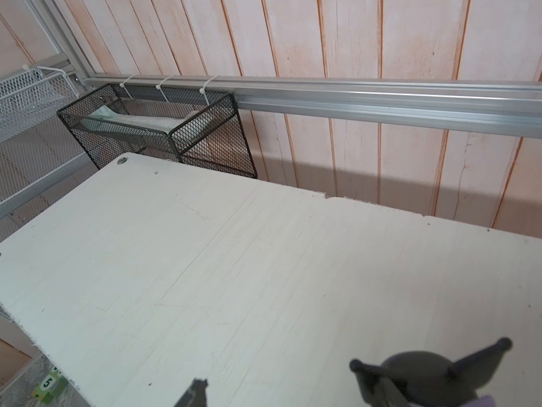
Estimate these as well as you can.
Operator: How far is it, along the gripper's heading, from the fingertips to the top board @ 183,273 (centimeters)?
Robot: 12.3
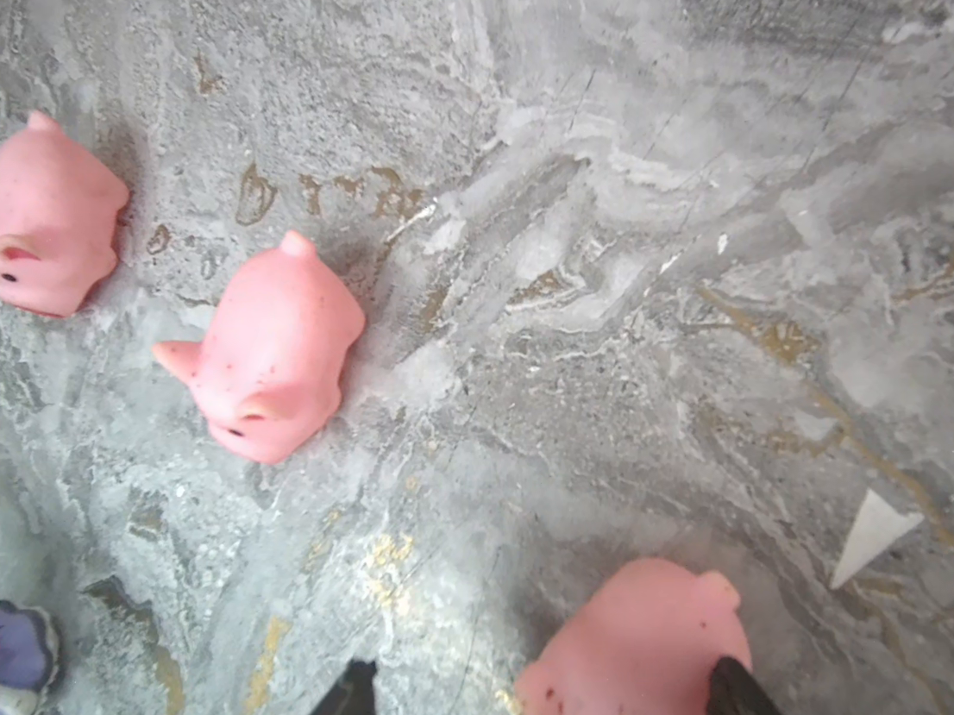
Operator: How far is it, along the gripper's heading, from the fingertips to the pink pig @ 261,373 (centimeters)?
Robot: 4.7
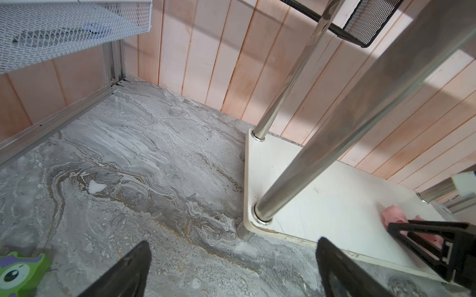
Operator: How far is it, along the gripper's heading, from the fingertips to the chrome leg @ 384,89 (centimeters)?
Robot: 4.5
